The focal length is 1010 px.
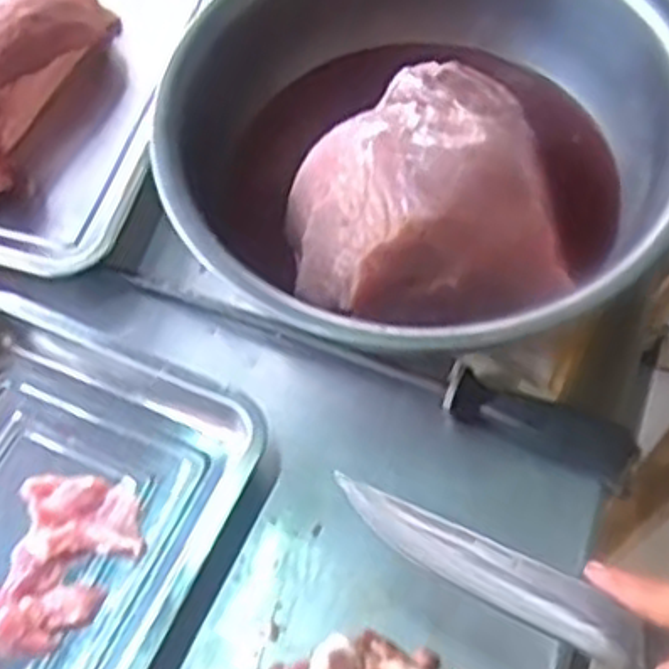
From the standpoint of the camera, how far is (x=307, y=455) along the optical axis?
2.334ft

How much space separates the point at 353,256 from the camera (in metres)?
0.677

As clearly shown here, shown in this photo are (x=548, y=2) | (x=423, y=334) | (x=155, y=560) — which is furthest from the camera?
(x=548, y=2)

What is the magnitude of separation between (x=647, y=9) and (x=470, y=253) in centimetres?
21.4

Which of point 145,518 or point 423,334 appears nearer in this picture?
point 423,334

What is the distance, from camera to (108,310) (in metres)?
0.779

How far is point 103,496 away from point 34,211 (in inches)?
10.97

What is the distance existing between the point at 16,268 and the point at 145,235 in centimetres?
10.1

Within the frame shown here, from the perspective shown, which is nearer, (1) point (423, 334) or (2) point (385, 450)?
(1) point (423, 334)

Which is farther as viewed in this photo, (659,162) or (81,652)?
(659,162)

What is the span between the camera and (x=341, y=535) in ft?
2.243

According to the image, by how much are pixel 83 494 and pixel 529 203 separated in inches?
14.13

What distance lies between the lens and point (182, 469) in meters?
0.717

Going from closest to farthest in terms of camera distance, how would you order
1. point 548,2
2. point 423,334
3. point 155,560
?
point 423,334 < point 155,560 < point 548,2

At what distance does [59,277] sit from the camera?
0.771 meters

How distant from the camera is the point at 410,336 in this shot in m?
0.618

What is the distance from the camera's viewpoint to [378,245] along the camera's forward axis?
0.663 m

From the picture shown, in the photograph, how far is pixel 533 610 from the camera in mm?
552

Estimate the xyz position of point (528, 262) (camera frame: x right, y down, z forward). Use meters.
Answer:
(0.132, -0.049, 0.694)

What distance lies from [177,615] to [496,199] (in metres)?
0.328

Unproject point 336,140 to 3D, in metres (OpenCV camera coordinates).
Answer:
(0.001, -0.132, 0.696)

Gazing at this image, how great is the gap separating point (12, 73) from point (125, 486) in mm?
375

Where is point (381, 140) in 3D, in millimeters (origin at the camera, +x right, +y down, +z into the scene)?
(32, -129, 679)
